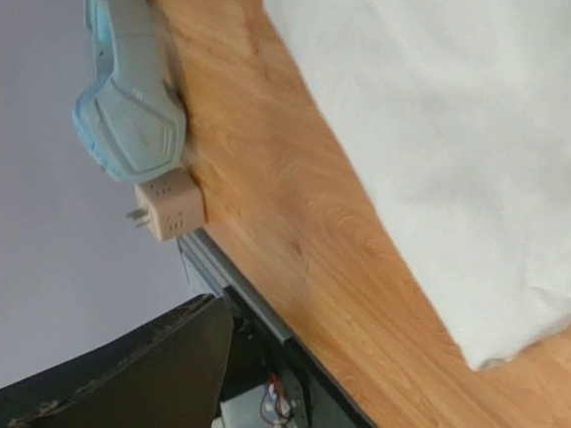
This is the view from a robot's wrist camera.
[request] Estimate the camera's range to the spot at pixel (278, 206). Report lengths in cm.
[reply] Somewhere near 53.8 cm.
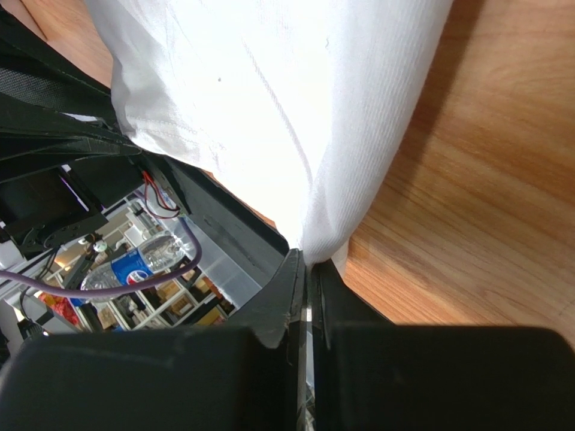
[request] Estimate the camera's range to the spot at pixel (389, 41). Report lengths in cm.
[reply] Somewhere near 7.4 cm.
